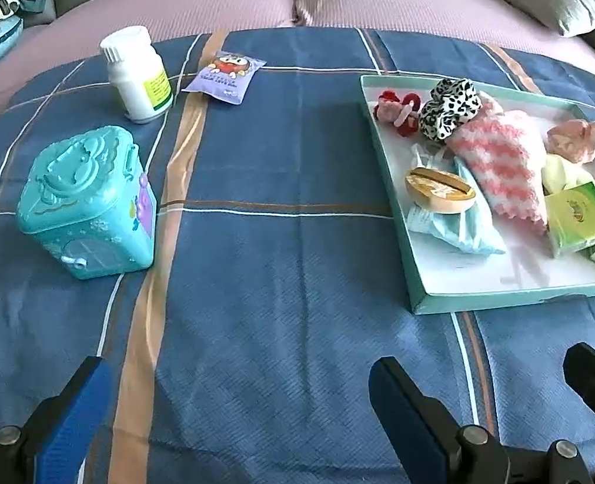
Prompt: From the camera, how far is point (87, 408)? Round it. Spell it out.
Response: Eight centimetres.

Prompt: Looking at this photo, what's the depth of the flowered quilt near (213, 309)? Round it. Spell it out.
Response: Not in the image.

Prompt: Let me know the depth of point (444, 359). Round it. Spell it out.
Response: Twenty centimetres.

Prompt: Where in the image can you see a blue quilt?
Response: (269, 271)

